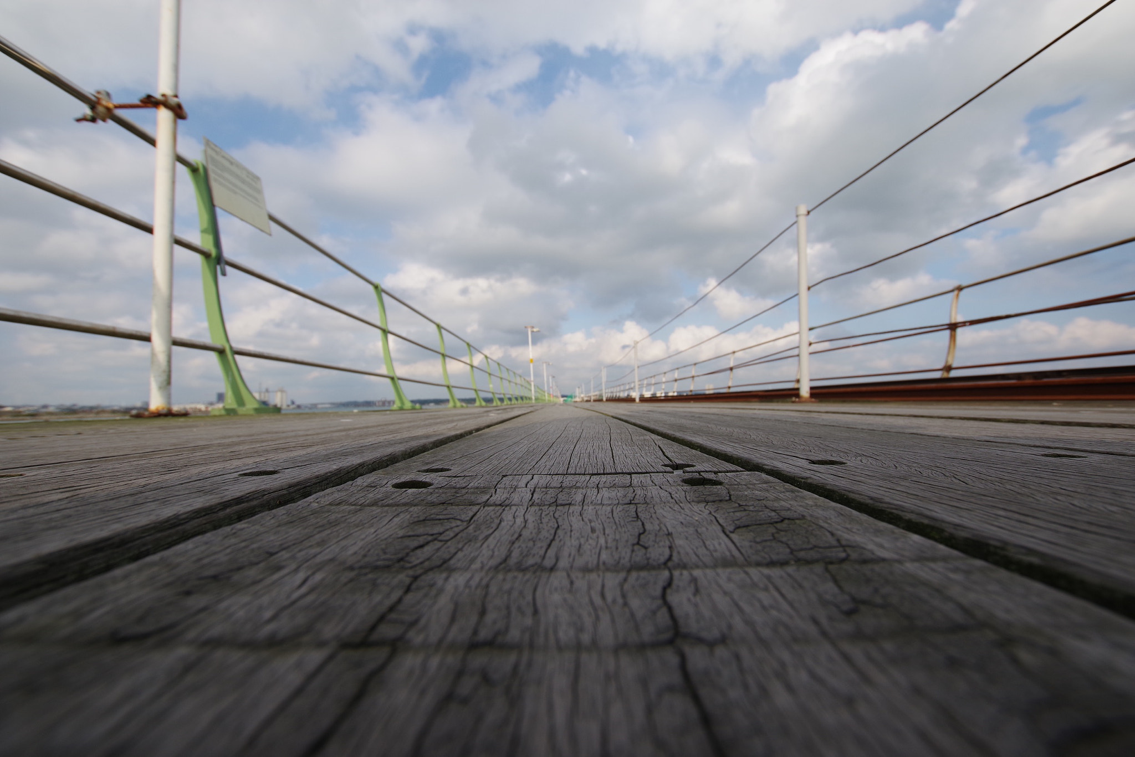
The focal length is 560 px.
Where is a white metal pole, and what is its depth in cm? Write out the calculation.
Position in the image: (802, 296)
Opposite edges: (800, 205), (805, 400)
Span in the image = sqrt((805 - 800)^2 + (400 - 205)^2) = 195 px
Actual span ≈ 125.1 cm
Depth = focal length * actual span / span in the image = 560 * 125.1 / 195 = 359.3 cm
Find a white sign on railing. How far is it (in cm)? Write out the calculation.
Position in the image: (236, 187)
Opposite edges: (205, 139), (270, 234)
Span in the image = sqrt((270 - 205)^2 + (234 - 139)^2) = 115 px
Actual span ≈ 51.2 cm
Depth = focal length * actual span / span in the image = 560 * 51.2 / 115 = 249.3 cm
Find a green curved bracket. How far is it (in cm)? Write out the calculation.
Position in the image: (215, 312)
Opposite edges: (194, 162), (240, 414)
Span in the image = sqrt((240 - 194)^2 + (414 - 162)^2) = 256 px
Actual span ≈ 106.6 cm
Depth = focal length * actual span / span in the image = 560 * 106.6 / 256 = 233.2 cm
